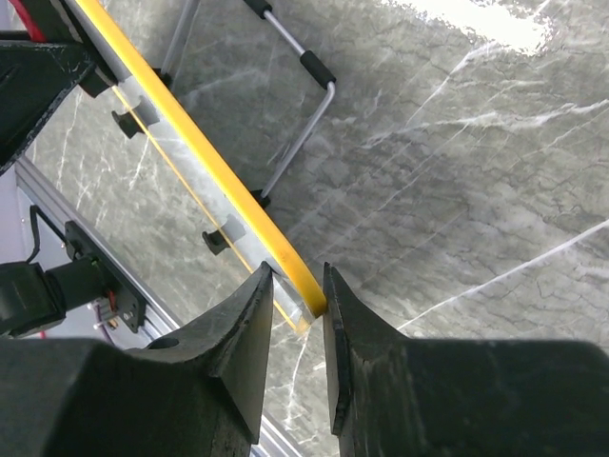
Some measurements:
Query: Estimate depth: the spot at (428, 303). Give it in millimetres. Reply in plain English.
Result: From where the picture was taken, the spot at (428, 303) is about 246 millimetres away.
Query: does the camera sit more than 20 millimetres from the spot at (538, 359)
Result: yep
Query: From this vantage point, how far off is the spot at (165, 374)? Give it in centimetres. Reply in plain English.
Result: From the viewpoint of this photo, the spot at (165, 374) is 4.5 centimetres away.
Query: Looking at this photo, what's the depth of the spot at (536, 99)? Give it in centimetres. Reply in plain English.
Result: The camera sees the spot at (536, 99) at a depth of 18.0 centimetres.
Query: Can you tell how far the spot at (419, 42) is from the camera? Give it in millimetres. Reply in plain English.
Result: In this image, the depth of the spot at (419, 42) is roughly 205 millimetres.
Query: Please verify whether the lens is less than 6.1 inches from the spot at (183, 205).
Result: nope
